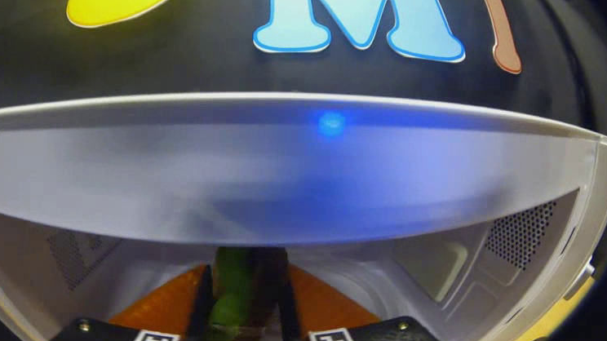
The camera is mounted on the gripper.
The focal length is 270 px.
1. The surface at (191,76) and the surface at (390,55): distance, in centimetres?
30.1 cm
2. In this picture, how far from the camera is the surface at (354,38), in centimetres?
34.8 cm
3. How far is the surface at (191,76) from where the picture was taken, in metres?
0.340 m
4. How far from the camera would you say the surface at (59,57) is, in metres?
0.285 m
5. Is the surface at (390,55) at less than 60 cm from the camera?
Yes
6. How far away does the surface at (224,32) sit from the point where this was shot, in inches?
13.0 in
